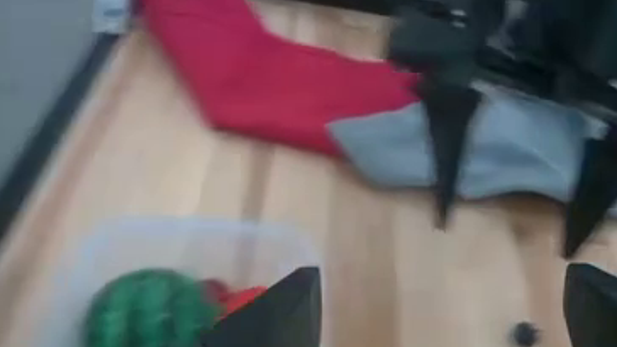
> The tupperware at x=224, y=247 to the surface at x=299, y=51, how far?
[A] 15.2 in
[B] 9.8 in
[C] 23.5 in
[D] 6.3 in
[B] 9.8 in
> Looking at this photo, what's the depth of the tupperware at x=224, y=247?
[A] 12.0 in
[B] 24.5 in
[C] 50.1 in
[A] 12.0 in
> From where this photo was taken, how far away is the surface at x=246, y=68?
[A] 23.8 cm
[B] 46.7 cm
[B] 46.7 cm
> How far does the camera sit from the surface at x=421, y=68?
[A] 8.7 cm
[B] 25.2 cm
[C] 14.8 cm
[B] 25.2 cm
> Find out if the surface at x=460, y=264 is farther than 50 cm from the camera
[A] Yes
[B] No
[B] No
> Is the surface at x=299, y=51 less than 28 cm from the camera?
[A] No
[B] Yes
[A] No
